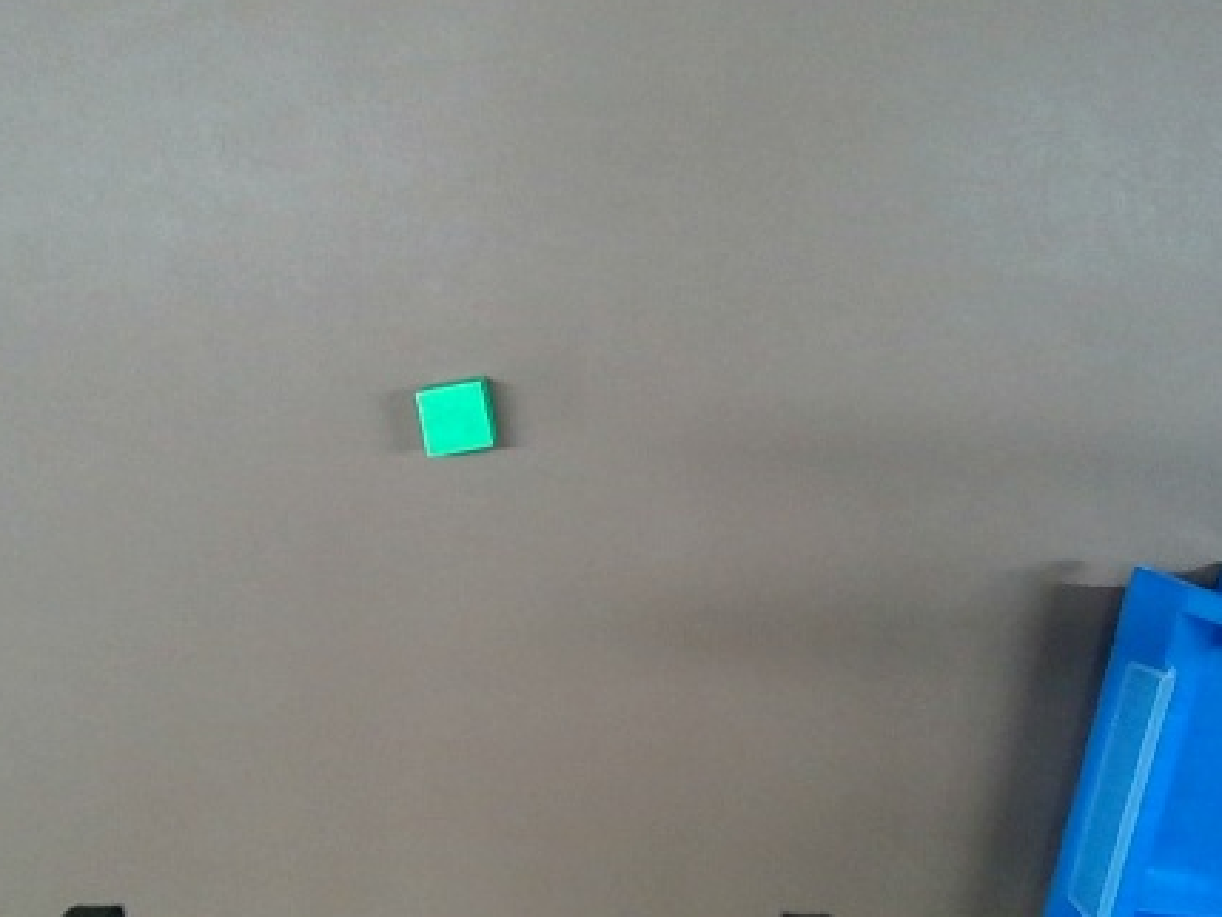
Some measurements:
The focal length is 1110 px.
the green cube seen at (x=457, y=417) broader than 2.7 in No.
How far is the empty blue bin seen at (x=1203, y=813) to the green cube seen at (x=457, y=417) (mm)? 501 mm.
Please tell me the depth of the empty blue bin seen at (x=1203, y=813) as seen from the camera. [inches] 25.8 in.
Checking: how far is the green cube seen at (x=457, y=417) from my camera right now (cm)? 58.3 cm.
